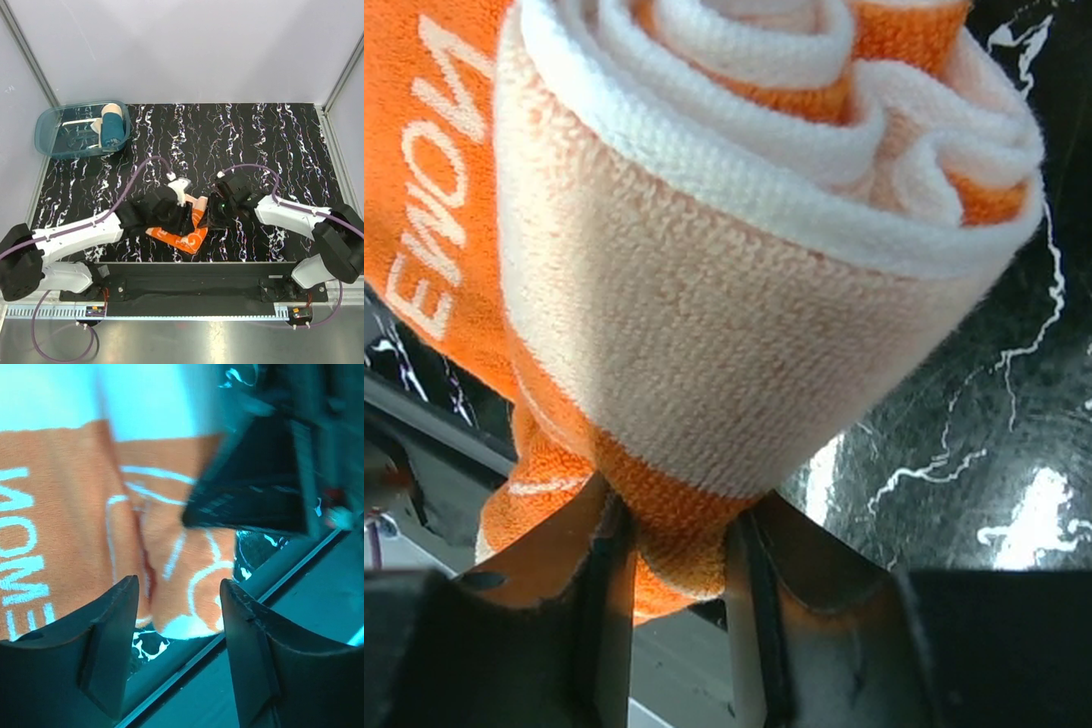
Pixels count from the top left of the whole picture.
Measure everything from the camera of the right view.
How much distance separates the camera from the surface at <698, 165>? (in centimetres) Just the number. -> 7.2
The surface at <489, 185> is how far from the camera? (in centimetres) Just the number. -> 17.2
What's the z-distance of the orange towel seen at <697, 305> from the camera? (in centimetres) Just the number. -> 8.0
